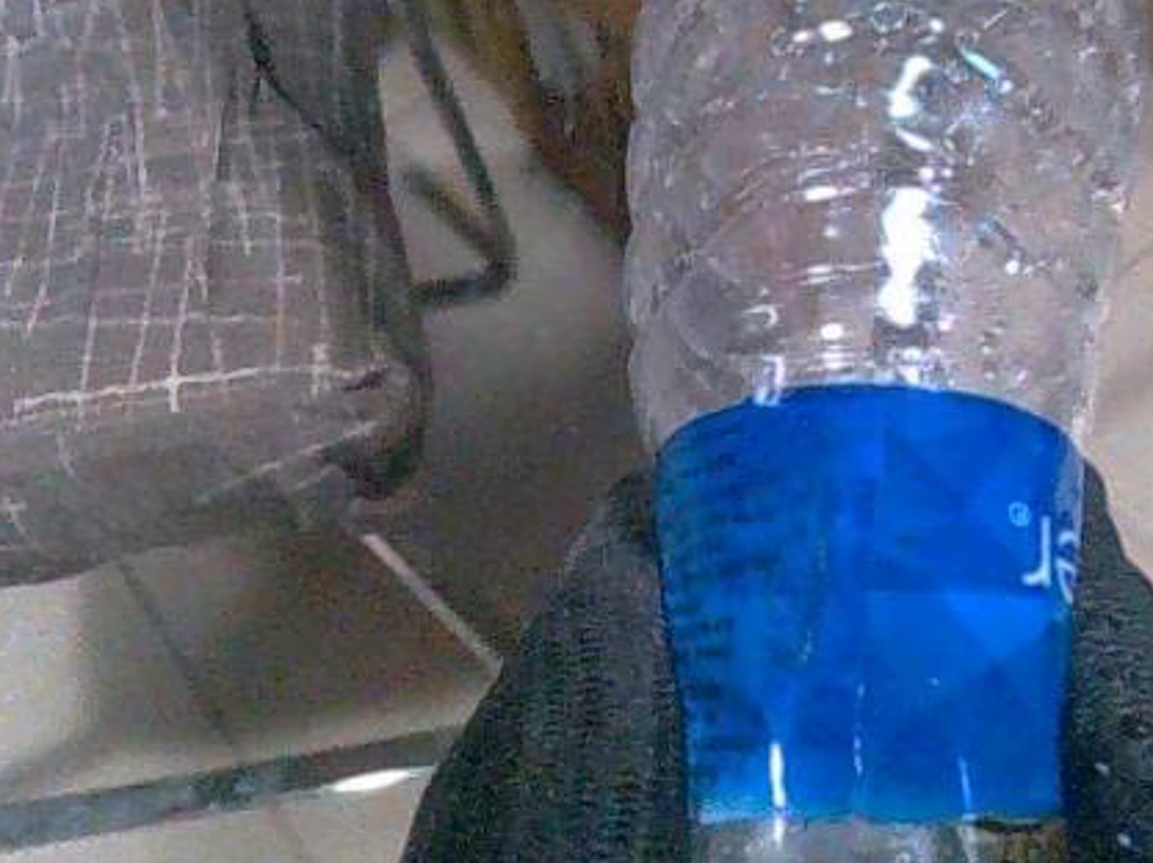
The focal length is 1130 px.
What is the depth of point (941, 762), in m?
0.07
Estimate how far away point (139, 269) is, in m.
0.36
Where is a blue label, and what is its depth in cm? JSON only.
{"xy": [869, 543], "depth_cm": 6.8}
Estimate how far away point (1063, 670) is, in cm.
7.0
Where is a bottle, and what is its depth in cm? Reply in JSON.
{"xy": [888, 40], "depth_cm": 8.5}
